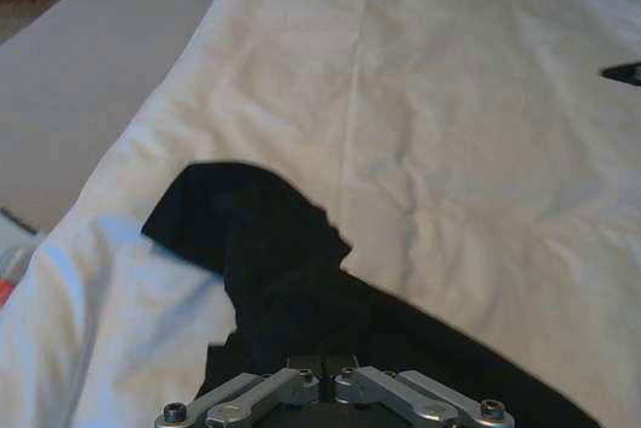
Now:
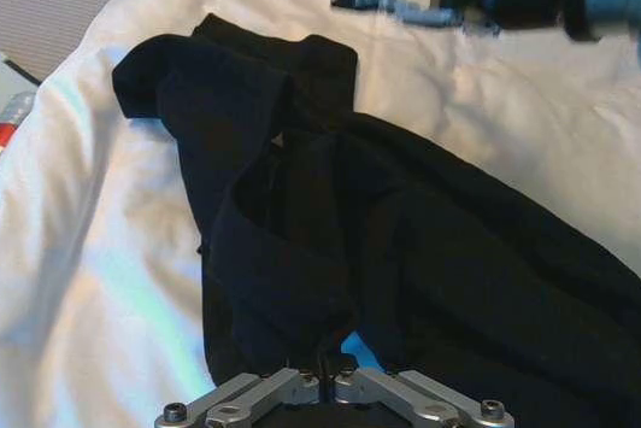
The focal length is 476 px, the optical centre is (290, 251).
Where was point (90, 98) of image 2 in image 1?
[82, 266]
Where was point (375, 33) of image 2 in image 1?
[342, 185]
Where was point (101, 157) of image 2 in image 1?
[92, 325]
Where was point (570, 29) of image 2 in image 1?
moved
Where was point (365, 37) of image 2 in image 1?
[333, 191]
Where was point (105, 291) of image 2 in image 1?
out of view
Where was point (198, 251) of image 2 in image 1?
hidden
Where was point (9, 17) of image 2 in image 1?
[4, 166]
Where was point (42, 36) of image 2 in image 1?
[35, 183]
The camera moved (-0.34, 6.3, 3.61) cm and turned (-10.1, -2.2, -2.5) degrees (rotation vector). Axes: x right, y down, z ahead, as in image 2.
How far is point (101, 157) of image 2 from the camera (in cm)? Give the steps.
Match in image 1: (92, 325)
Lens distortion: small
Without the rotation = (92, 325) rotated by (10.1, 2.2, 2.5) degrees = (114, 232)
Parallax in y = 232 − 157 = 75 px
Pixels from centre = 232 − 251 = -19 px
Depth = (focal length × move down − pixels from centre × move ahead) ÷ parallax = (476 × 6.3 − (-19) × 3.61) ÷ 75 = (2998.8 − (-68.59)) ÷ 75 = 3067.39 ÷ 75 = 40.9 cm
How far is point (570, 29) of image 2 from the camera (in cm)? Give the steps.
Match in image 1: it moved, so can't triangulate
Depth by eye ≈ 31.0 cm
